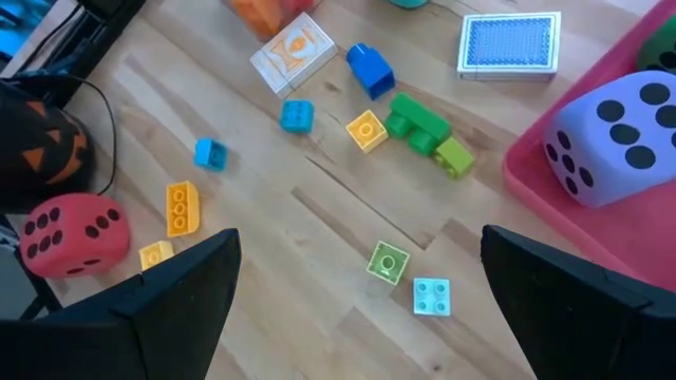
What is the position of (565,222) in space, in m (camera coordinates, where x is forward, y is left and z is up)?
(0.258, -0.173, -0.026)

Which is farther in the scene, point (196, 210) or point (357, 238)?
point (196, 210)

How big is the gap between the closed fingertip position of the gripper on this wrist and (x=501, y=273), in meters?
0.04

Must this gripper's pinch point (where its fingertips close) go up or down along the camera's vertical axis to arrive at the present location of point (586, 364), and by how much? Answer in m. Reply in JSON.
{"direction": "down", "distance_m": 0.017}

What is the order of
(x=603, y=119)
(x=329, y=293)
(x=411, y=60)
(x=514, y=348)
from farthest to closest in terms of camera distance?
(x=411, y=60)
(x=329, y=293)
(x=514, y=348)
(x=603, y=119)

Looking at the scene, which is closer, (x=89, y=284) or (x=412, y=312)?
(x=412, y=312)

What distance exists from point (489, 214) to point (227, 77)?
36.4 cm

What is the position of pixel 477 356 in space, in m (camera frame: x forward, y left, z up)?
(0.307, -0.127, -0.152)

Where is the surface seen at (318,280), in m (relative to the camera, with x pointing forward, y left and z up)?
(0.365, 0.019, -0.099)

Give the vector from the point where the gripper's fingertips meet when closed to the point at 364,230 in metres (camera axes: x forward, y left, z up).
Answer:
(0.253, -0.019, -0.027)

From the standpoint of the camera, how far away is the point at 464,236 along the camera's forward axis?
1.090 feet

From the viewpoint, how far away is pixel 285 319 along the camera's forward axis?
1.201ft

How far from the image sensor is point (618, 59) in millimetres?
315

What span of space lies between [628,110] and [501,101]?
119 mm

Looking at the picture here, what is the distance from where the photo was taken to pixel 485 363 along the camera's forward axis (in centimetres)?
30.4

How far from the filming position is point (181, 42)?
0.50 meters

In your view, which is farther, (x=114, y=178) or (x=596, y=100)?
(x=114, y=178)

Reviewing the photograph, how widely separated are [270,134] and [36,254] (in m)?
0.30

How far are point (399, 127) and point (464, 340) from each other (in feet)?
0.69

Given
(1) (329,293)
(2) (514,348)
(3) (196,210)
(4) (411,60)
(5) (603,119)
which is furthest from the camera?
(3) (196,210)

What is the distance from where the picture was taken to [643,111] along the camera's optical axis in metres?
0.24

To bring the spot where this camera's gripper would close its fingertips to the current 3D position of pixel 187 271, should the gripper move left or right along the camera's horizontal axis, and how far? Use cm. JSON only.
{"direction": "left", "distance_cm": 4.3}

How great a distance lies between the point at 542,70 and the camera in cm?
32.6

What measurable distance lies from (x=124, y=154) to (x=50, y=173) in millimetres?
88

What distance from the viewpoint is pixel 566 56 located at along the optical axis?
338 mm

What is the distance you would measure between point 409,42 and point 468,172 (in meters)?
0.17

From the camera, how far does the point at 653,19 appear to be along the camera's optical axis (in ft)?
1.00
